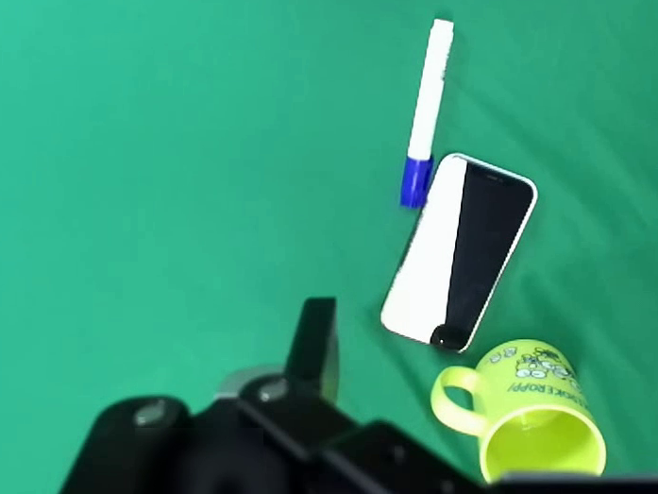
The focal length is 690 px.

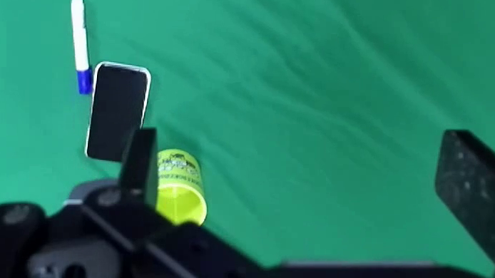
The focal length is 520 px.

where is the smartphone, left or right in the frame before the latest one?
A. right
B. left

A.

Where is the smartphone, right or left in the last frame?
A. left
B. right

A.

